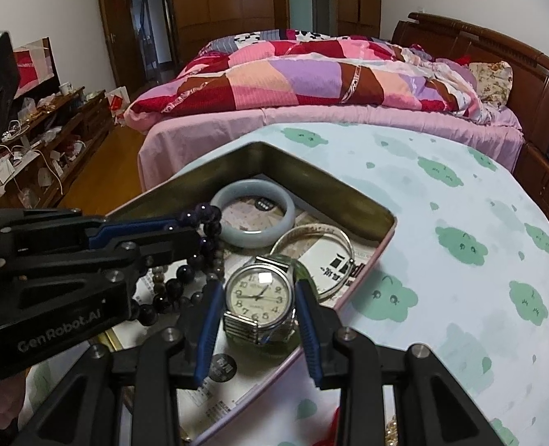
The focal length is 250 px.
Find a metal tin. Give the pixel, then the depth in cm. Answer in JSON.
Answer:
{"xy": [197, 188], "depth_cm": 20.6}

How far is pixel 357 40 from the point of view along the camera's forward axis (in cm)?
101.4

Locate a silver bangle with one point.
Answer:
[341, 239]

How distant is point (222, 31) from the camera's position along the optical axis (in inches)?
92.55

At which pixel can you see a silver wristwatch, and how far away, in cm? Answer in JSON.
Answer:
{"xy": [258, 300], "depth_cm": 11.8}

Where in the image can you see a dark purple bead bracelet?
(207,213)

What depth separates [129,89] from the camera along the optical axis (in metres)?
2.655

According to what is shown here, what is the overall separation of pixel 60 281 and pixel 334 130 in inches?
13.82

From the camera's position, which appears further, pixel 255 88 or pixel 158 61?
pixel 158 61

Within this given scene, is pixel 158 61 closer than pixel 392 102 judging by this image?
No

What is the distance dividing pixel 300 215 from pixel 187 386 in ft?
0.577

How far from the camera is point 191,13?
2.098 meters

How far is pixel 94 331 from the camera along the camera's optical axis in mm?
62

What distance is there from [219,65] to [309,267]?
1.067m

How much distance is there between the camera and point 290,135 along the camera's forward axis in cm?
31.5

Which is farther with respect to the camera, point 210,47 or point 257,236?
point 210,47

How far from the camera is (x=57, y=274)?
6.5cm

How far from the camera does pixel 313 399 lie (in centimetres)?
12.1

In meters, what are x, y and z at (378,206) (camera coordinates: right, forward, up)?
(0.076, 0.173, 0.012)

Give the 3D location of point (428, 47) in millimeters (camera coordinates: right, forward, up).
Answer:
(1416, 1515, 1551)

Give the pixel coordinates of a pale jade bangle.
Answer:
[253,236]

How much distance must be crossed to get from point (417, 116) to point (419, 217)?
0.837 metres
